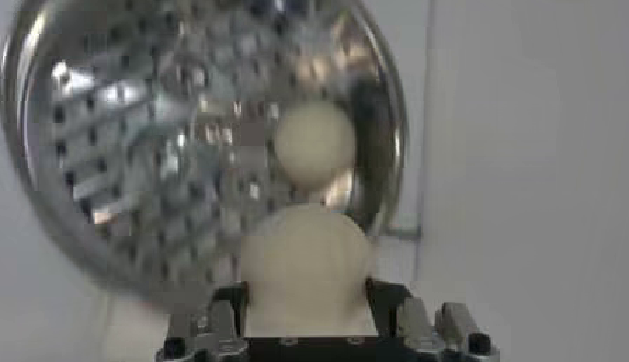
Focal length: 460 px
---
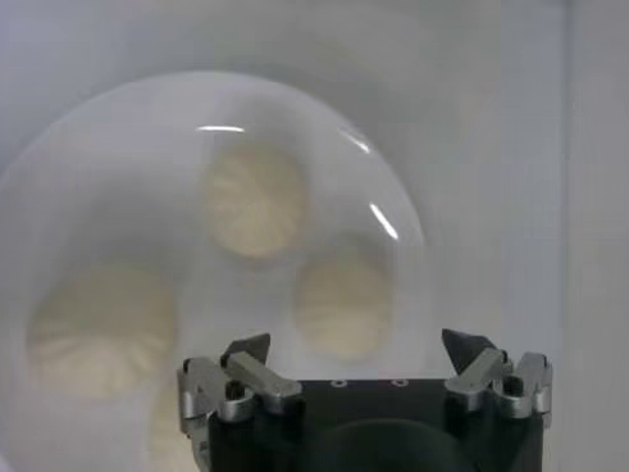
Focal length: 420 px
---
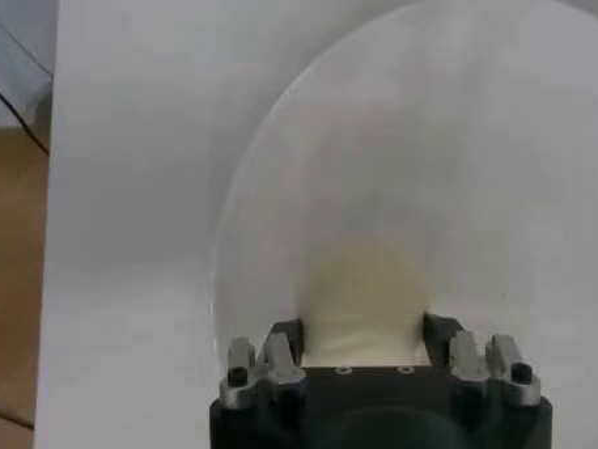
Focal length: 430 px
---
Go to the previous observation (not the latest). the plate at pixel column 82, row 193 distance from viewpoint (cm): 27.8
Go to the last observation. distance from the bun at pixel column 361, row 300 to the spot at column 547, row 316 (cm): 12.0
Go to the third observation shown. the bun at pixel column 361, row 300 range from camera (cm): 23.8
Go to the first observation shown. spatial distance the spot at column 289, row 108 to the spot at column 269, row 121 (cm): 2.2
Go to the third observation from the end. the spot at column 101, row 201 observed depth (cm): 34.0
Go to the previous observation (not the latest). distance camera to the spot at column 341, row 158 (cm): 33.4
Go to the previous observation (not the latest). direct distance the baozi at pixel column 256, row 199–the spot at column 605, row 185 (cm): 35.6
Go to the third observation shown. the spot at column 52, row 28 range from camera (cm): 68.8
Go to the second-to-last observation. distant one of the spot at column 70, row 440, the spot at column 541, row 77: spot at column 541, row 77
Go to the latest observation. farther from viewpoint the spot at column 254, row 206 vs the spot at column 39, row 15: spot at column 39, row 15
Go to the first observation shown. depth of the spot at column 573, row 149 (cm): 50.0
